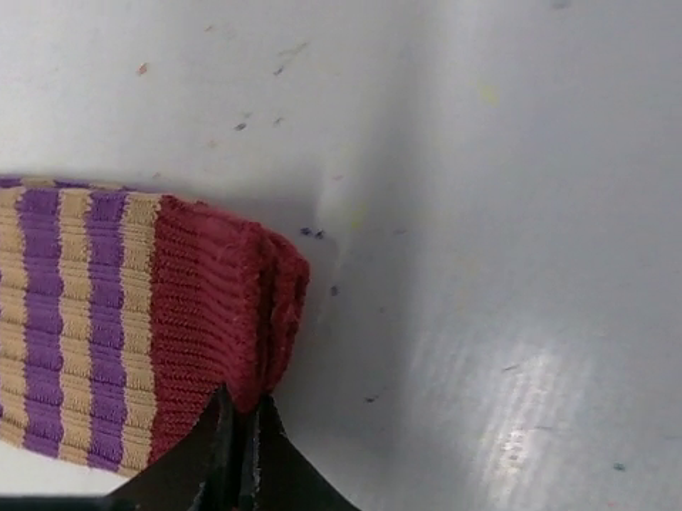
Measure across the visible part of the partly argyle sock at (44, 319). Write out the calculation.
Real size ≈ 8.1 cm
Opposite edges: (24, 446), (66, 182)
Size in pixels = √((66 − 24)² + (446 − 182)²) = 267 px
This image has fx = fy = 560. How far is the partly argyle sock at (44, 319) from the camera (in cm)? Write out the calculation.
Depth = focal length × real size / size in pixels = 560 × 8.1 / 267 = 17.0 cm
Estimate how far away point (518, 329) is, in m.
0.137
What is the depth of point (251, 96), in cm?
14.2
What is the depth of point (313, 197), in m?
0.143
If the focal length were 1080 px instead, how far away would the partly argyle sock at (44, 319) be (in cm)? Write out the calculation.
Depth = focal length × real size / size in pixels = 1080 × 8.1 / 267 = 32.8 cm
